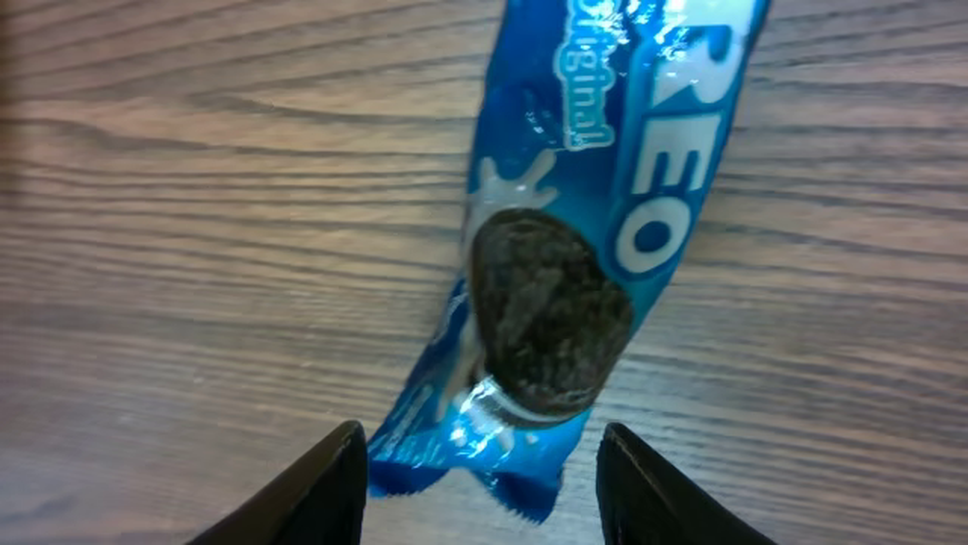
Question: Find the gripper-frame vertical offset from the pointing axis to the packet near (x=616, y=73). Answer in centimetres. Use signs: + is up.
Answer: 6.7

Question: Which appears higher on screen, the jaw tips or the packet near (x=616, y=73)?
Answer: the packet near (x=616, y=73)

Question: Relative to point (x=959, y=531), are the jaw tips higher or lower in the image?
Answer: higher

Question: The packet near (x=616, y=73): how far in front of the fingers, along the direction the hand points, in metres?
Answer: 0.023

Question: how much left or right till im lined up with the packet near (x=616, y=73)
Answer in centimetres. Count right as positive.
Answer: 2.5

